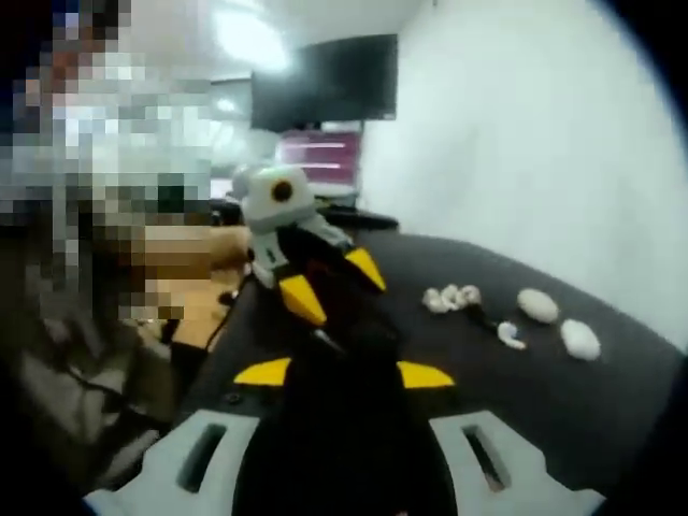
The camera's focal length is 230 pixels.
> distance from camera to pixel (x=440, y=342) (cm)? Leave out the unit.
15.8
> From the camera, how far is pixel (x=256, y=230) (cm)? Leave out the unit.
23.1
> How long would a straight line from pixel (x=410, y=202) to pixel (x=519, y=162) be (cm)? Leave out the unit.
76.3
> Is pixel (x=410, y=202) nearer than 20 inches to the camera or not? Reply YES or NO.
NO
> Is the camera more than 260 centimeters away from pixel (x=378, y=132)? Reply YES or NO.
NO
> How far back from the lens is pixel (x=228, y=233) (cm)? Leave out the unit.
30.1
